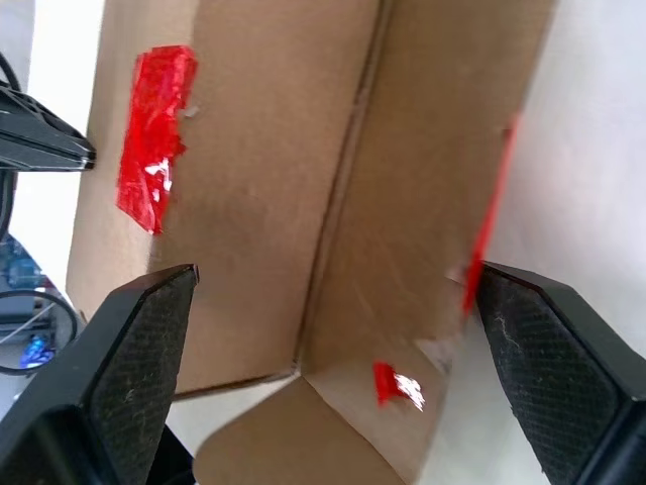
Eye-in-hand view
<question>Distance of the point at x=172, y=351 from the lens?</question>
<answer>3.3 in</answer>
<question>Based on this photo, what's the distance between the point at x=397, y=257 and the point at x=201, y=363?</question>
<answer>2.4 in</answer>
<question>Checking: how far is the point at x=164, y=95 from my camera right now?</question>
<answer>3.5 in</answer>
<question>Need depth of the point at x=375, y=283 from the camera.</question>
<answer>4.5 in</answer>
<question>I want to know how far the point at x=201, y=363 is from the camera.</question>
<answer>4.3 in</answer>
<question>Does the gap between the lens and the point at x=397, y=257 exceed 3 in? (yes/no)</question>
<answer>yes</answer>
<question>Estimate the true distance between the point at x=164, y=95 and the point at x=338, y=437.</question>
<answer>4.0 in</answer>
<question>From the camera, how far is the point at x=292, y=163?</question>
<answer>4.4 in</answer>
